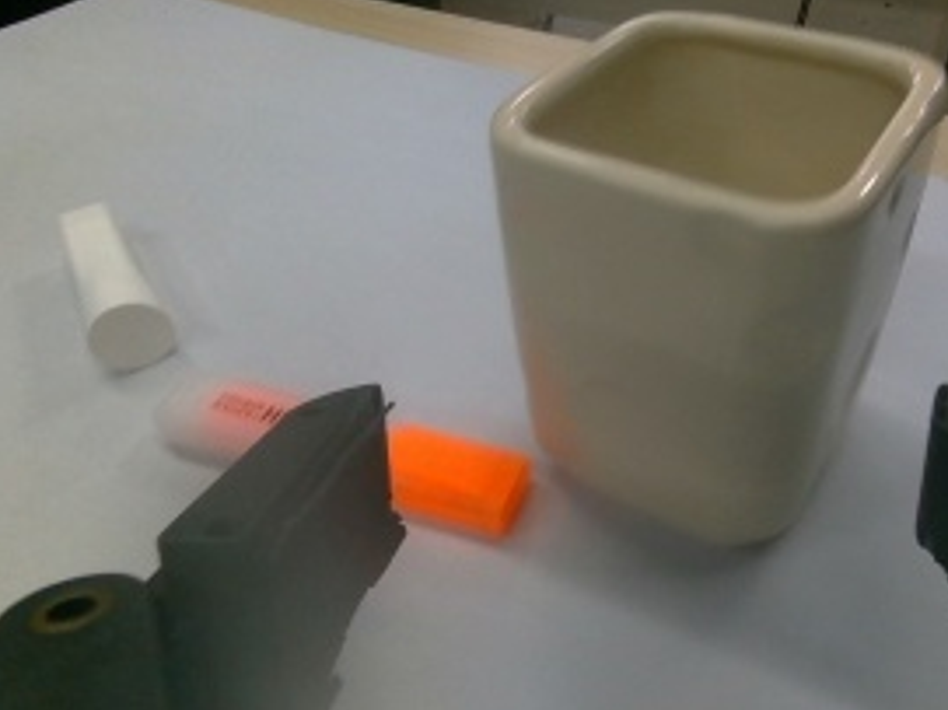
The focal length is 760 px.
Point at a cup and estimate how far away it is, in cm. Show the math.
Location: (711, 155)
Opposite edges: (621, 500), (741, 22)
Apparent span = √((741 − 621)² + (500 − 22)²) = 493 px
True span ≈ 12.8 cm
Depth = focal length × true span / apparent span = 760 × 12.8 / 493 = 19.7 cm
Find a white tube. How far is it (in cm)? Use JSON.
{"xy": [131, 330], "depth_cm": 25.8}
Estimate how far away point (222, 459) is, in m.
0.232
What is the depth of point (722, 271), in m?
0.146
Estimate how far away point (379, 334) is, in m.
0.276
